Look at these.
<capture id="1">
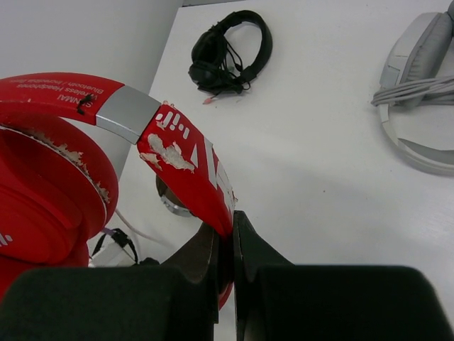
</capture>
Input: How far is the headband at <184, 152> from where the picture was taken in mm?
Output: ~91 mm
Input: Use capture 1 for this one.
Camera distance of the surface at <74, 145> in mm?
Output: ~129 mm
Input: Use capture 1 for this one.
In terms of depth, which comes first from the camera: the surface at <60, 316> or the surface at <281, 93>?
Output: The surface at <60, 316>
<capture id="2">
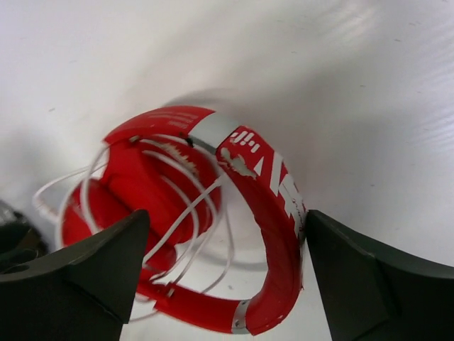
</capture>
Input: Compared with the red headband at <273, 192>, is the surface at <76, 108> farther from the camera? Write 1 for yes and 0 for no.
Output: 1
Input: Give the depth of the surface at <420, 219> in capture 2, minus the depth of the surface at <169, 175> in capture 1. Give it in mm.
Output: 66 mm
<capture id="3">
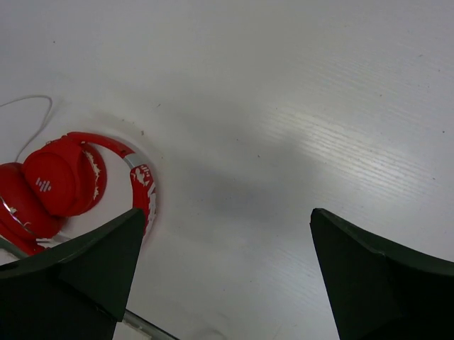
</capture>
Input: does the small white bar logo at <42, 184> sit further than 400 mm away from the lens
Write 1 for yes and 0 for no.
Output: 0
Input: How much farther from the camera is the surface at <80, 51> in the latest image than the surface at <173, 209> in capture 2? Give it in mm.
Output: 138 mm
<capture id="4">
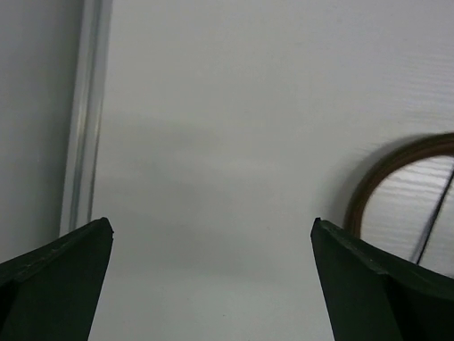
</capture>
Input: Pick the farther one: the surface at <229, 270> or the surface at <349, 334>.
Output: The surface at <229, 270>
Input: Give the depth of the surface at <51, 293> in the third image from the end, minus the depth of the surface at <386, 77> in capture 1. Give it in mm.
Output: -278 mm
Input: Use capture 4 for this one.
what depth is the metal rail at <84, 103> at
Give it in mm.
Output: ~312 mm
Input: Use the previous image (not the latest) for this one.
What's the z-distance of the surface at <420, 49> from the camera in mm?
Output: ~248 mm
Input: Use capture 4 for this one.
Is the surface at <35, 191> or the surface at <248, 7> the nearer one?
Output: The surface at <248, 7>
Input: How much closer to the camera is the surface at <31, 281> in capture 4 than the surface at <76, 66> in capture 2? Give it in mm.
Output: 123 mm
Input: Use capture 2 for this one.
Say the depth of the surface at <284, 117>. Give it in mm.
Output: ~162 mm
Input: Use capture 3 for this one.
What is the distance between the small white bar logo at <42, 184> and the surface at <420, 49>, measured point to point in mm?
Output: ~386 mm
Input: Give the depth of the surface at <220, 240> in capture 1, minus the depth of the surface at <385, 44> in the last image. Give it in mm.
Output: -153 mm
